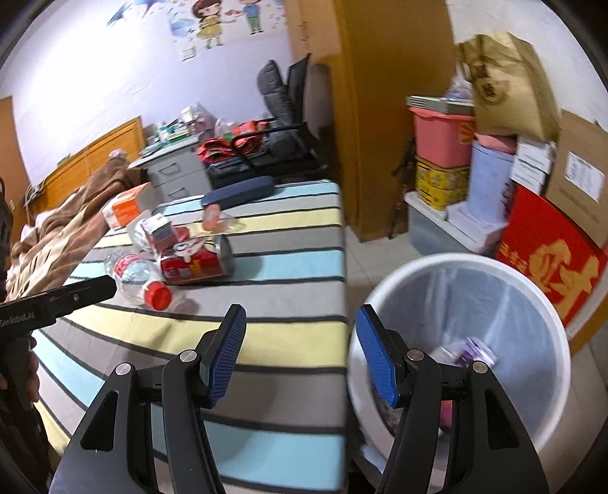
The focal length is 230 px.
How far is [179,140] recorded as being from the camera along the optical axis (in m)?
1.00

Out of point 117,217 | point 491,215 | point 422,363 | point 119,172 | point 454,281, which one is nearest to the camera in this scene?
point 422,363

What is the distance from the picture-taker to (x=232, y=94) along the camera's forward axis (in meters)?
1.15

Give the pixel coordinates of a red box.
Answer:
(547,262)

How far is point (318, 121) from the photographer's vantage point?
100.7 centimetres

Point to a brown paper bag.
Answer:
[505, 87]

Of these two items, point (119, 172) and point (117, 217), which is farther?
point (119, 172)

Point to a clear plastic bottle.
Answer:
[133,274]

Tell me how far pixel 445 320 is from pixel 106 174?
1341mm

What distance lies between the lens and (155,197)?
0.49m

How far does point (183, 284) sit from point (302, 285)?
0.15 metres

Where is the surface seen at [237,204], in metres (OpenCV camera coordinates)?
(-0.111, -0.090, 0.414)

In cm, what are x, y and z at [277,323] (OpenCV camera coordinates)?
(-1.9, 6.5, 21.1)

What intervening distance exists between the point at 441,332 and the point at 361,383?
0.21 meters

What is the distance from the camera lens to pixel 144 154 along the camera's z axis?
92.3cm

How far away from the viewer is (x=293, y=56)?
1.04m

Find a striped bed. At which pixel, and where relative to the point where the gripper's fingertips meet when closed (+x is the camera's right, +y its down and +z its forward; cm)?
(289, 243), offset (-1.2, -4.9, 17.3)

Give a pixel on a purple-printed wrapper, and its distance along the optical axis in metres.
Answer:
[480, 350], 0.201 metres

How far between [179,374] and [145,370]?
0.02 m

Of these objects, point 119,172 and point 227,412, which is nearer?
point 227,412

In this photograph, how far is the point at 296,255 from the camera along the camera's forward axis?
28.2 cm

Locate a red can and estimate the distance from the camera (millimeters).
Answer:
[198, 262], 241 millimeters

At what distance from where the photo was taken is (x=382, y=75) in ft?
1.96
